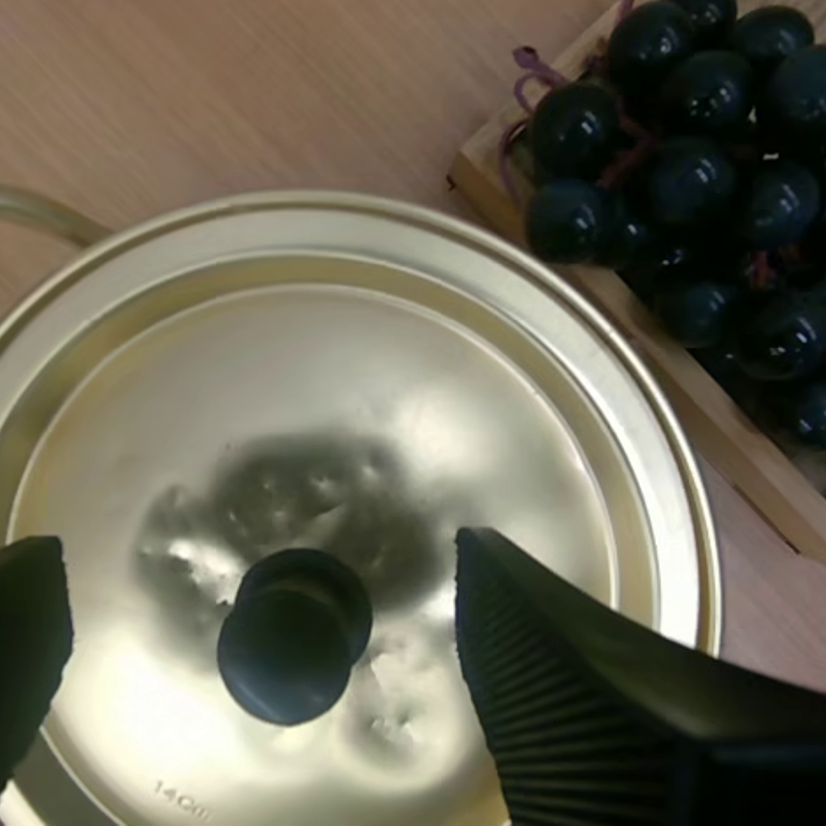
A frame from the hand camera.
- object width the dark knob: 2 centimetres
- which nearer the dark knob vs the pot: the dark knob
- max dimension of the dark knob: 3 centimetres
